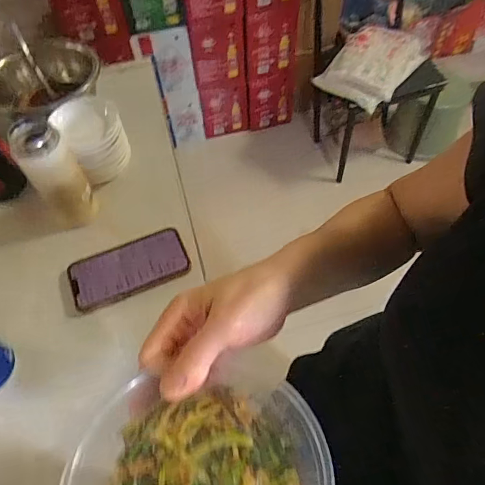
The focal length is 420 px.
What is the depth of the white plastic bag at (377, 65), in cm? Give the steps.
Edges: (311, 82), (426, 46)
Actual span across the line of sight ≈ 44.2 cm
Apparent span = √((426 − 311)² + (82 − 46)²) = 121 px
Distance from the camera = focal length × actual span ÷ apparent span = 420 × 44.2 ÷ 121 = 153.4 cm
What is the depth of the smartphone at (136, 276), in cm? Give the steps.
Edges: (71, 291), (185, 249)
Actual span across the line of sight ≈ 15.5 cm
Apparent span = √((185 − 71)² + (291 − 249)²) = 121 px
Distance from the camera = focal length × actual span ÷ apparent span = 420 × 15.5 ÷ 121 = 53.8 cm
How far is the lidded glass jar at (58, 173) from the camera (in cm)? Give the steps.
Edges: (19, 121), (87, 223)
Actual span across the line of sight ≈ 15.5 cm
Apparent span = √((87 − 19)² + (223 − 121)²) = 123 px
Distance from the camera = focal length × actual span ÷ apparent span = 420 × 15.5 ÷ 123 = 52.9 cm
